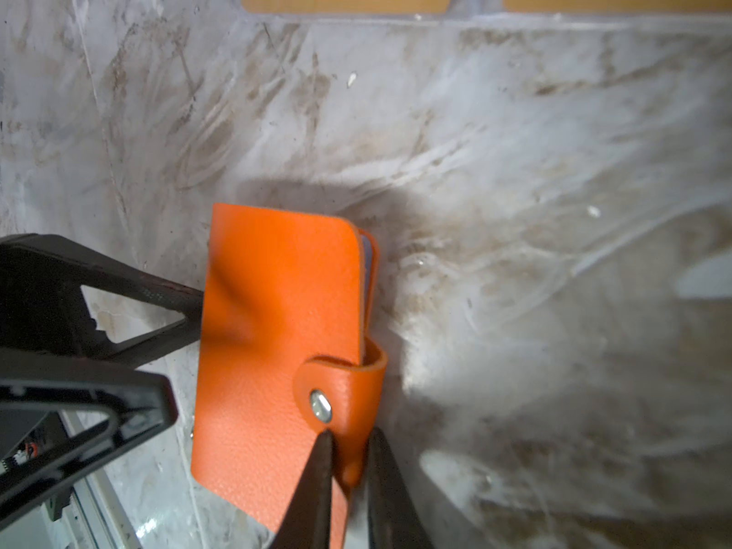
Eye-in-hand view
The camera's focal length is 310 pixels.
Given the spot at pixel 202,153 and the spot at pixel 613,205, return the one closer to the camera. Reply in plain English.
Pretty sure it's the spot at pixel 613,205.

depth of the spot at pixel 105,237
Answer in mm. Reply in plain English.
Depth: 202 mm.

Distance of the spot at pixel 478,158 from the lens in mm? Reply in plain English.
80 mm or so.

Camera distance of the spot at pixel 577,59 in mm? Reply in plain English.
The spot at pixel 577,59 sits about 69 mm away.

